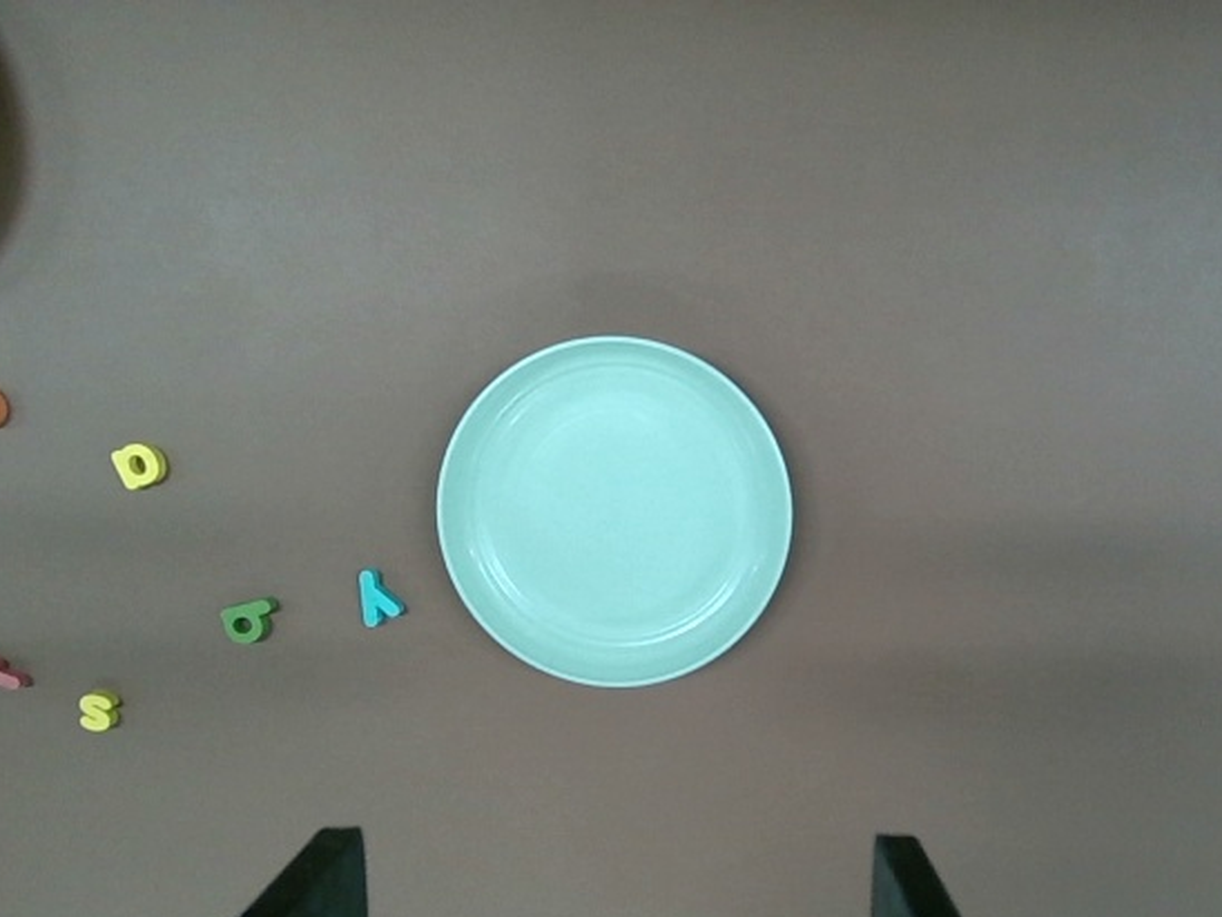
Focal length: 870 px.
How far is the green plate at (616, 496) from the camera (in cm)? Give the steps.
Physical size: about 19.7 cm
Edge pixels: (438, 512), (790, 512)
Size in pixels = 790 - 438 = 352 px
Distance = focal length * physical size / size in pixels = 870 * 19.7 / 352 = 48.7 cm
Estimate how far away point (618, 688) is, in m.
0.53
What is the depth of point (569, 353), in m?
0.47
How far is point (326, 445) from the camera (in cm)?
50.5
